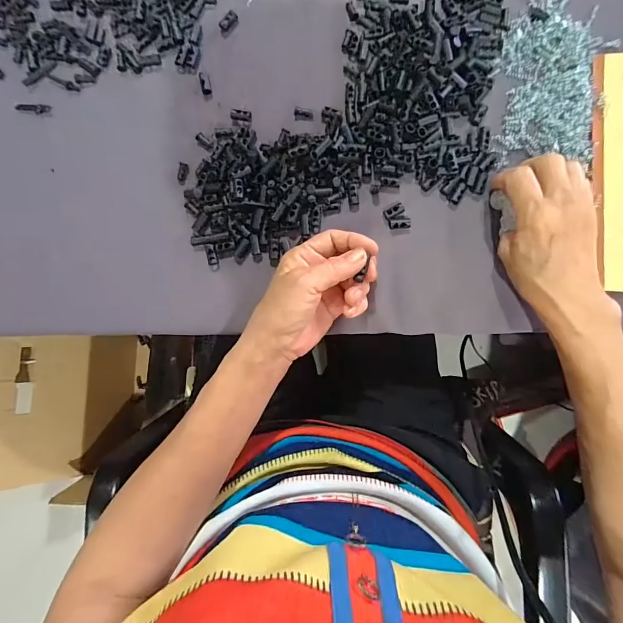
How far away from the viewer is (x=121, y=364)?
77.4 cm

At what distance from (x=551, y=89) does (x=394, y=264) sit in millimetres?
208

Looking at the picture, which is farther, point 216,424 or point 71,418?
point 71,418

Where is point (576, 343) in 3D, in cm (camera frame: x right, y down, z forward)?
(19.6, 2.3, 28.5)

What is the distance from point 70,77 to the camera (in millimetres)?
360

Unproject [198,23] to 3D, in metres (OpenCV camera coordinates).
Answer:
(-0.108, -0.275, 0.348)

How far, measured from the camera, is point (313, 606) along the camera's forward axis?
212 mm

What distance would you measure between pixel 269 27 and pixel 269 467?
409 mm

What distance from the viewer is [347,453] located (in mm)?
362

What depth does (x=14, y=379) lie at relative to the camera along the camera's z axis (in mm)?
668

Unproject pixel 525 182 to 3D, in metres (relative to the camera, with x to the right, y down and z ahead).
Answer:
(0.162, -0.099, 0.285)

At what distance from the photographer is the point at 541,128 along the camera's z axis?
330 millimetres

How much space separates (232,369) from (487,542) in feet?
1.523

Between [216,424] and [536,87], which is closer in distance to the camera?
[216,424]

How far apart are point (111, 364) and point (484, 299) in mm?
691

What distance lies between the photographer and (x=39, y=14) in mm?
362

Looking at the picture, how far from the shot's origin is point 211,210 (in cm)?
34.7

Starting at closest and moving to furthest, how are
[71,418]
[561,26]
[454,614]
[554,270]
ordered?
1. [454,614]
2. [554,270]
3. [561,26]
4. [71,418]

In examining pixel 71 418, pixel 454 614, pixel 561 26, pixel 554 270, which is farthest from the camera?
pixel 71 418

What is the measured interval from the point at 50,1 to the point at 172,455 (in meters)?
0.446

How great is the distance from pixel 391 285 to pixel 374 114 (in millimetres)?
155

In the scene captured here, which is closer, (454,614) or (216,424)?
(454,614)

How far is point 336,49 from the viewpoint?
13.53 inches
